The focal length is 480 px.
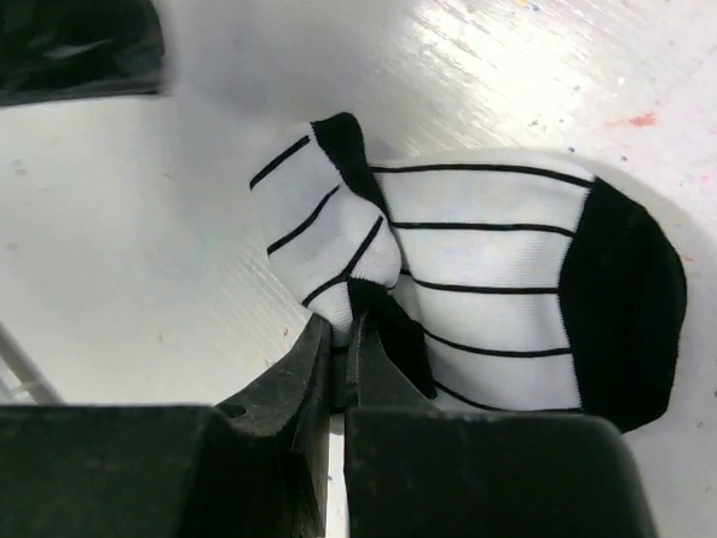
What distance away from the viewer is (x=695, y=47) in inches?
4.66

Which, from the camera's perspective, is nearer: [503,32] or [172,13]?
[503,32]

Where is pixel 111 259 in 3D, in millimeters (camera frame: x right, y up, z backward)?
(-109, 4, -210)

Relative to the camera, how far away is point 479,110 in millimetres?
141

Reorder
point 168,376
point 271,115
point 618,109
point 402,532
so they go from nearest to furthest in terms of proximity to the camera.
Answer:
point 402,532 → point 618,109 → point 271,115 → point 168,376

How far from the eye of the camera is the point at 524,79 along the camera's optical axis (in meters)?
0.14

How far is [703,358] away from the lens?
127mm

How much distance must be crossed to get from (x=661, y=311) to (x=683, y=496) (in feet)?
0.19

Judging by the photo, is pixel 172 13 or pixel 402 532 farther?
pixel 172 13

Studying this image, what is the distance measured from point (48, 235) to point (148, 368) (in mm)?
82

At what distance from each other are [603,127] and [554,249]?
3.7 centimetres

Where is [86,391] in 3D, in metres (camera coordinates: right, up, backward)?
(-0.132, -0.059, -0.230)

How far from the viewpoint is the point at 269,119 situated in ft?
0.56

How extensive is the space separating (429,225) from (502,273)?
0.03m

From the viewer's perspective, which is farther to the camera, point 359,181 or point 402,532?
point 359,181

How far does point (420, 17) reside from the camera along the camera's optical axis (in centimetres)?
14.4

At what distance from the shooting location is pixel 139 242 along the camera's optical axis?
0.20m

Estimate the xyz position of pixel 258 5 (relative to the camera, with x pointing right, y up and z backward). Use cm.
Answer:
(-3.5, 9.2, -16.4)

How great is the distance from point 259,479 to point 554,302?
0.10 metres

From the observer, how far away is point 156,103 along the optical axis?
0.19m

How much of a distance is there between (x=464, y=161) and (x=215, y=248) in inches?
4.05

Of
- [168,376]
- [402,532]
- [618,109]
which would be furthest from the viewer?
[168,376]

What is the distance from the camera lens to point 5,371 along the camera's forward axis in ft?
0.82
